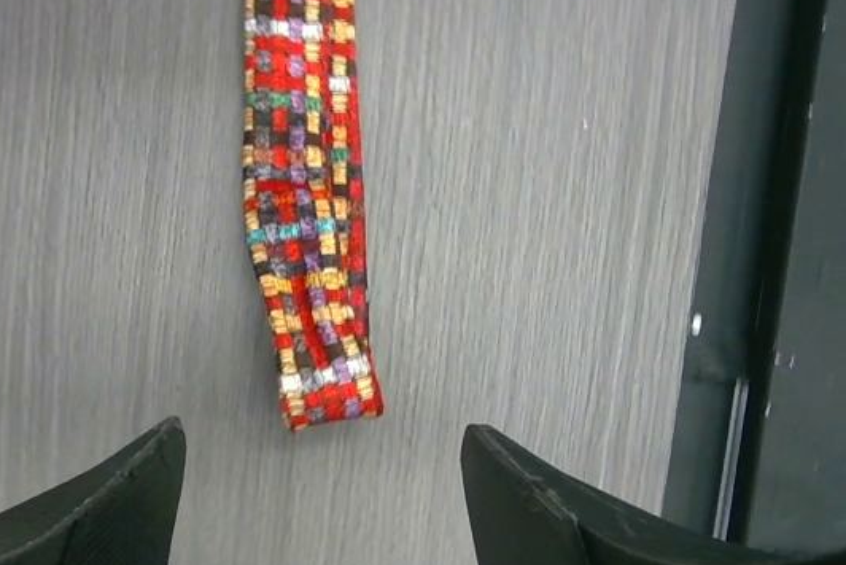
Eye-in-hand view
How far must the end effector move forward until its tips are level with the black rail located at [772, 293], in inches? 4.3 inches.
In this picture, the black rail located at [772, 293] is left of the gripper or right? Right.
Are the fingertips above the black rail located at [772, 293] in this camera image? No.
